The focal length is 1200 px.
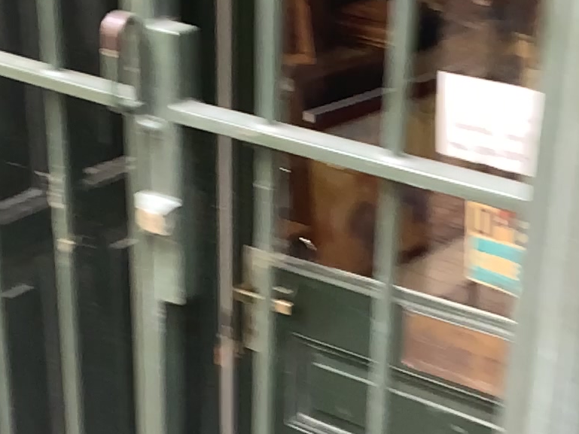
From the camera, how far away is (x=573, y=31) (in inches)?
33.6

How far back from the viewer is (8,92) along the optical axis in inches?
66.1

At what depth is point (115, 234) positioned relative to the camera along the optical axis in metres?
1.90

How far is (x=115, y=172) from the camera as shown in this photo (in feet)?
6.04

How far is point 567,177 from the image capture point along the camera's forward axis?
0.89 metres

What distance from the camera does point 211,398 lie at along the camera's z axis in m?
2.17

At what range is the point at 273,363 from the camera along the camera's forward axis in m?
2.10

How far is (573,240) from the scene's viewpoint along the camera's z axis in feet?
2.99

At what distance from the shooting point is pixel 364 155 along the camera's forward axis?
3.65 ft
